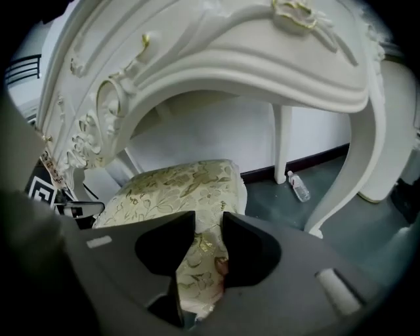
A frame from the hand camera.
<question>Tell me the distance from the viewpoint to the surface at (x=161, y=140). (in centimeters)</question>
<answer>roughly 52.2 cm</answer>
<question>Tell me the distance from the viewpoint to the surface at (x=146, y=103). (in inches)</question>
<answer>roughly 2.6 in</answer>
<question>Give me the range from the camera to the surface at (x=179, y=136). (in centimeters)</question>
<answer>roughly 50.7 cm</answer>
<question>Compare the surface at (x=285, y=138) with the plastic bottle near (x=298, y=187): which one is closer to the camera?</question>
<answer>the surface at (x=285, y=138)</answer>
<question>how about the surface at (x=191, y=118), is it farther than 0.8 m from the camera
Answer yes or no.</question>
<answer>no</answer>
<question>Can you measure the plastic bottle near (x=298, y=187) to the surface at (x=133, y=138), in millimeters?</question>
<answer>roughly 1029 mm</answer>
